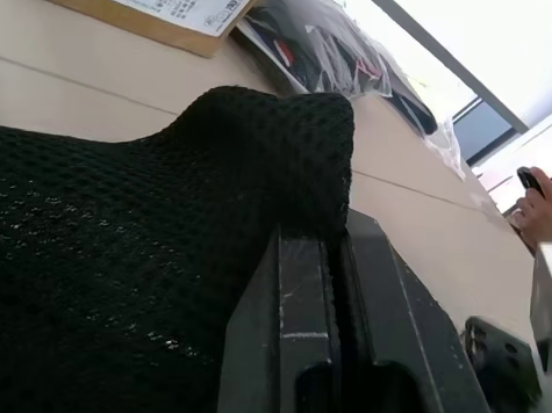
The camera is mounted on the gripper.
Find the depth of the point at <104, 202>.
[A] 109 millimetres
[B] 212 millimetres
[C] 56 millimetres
[A] 109 millimetres
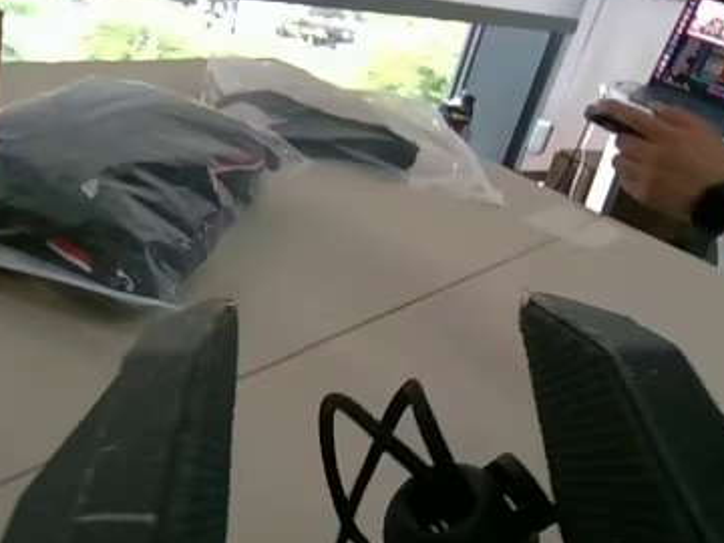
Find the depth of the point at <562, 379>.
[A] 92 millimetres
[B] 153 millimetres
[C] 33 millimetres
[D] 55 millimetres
[A] 92 millimetres
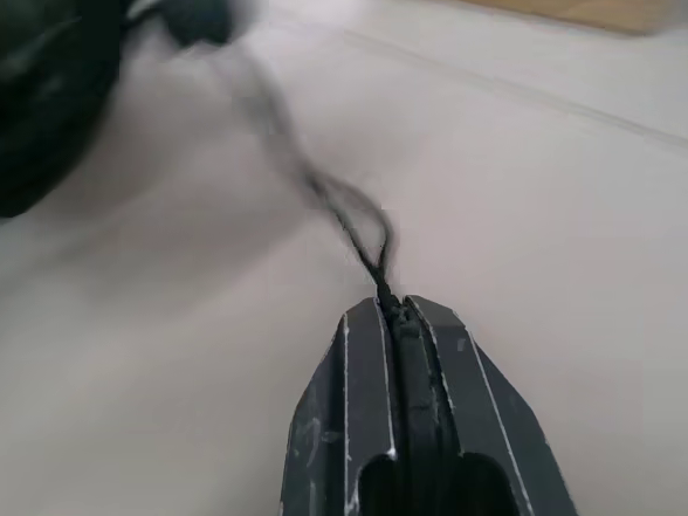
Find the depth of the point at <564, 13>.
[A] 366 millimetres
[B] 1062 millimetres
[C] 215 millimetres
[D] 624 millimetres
[C] 215 millimetres
